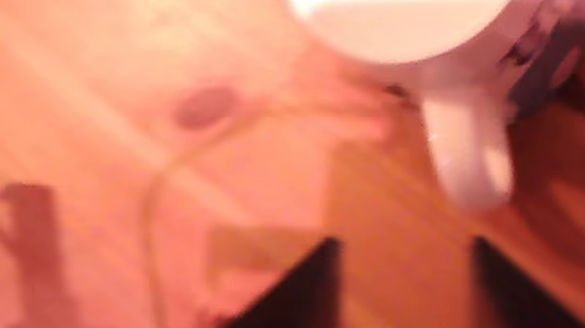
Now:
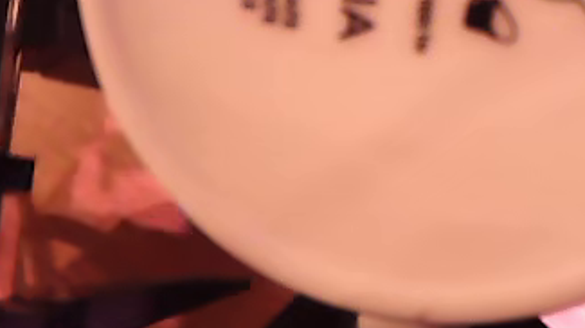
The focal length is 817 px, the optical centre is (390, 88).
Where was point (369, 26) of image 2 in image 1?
moved
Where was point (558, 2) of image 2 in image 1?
moved
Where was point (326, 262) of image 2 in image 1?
moved
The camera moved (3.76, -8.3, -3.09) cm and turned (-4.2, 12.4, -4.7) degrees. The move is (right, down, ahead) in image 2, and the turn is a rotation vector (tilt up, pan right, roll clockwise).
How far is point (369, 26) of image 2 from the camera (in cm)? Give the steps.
Same point in image 1: it moved, so can't triangulate
Depth by eye ≈ 7.8 cm
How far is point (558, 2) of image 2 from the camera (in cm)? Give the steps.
Same point in image 1: it moved, so can't triangulate
Depth by eye ≈ 7.5 cm
